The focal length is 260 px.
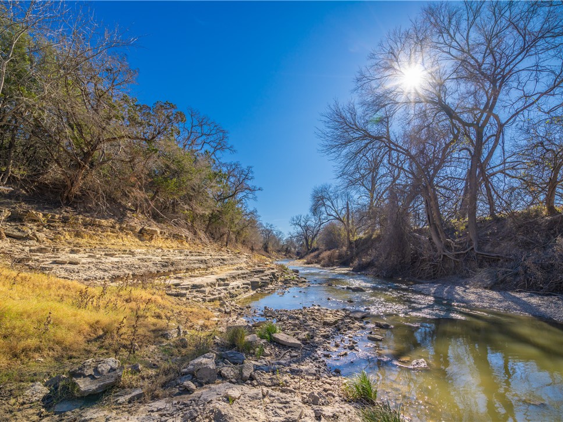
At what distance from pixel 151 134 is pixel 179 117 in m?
3.82

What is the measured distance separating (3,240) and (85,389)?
25.3 ft

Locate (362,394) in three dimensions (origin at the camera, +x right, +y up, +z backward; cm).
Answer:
(104, -235, -325)

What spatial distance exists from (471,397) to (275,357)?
2.87 metres

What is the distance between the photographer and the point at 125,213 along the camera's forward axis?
14686 millimetres

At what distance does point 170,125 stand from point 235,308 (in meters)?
14.8

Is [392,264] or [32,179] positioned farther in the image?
[392,264]

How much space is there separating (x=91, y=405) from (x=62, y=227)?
988 cm

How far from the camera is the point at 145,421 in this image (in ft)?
7.79

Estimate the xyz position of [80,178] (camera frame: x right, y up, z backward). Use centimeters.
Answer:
(-877, 144, -1142)

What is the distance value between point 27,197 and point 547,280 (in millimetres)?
19530

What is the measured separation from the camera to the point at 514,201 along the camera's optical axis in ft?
41.0

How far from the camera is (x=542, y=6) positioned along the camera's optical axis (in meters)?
9.86

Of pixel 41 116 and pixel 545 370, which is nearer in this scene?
pixel 545 370

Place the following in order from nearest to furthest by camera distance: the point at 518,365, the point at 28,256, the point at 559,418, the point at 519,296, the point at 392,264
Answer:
the point at 559,418
the point at 518,365
the point at 28,256
the point at 519,296
the point at 392,264

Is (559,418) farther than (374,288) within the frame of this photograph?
No

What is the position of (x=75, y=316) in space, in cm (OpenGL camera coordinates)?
(-329, -170, -419)

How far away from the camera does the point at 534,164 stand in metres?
11.1

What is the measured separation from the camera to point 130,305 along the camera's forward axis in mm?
5521

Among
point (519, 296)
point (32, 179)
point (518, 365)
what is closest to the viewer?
point (518, 365)

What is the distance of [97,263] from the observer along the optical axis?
8.48m

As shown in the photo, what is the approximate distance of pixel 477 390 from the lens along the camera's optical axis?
3605 millimetres

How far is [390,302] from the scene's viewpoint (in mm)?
9654
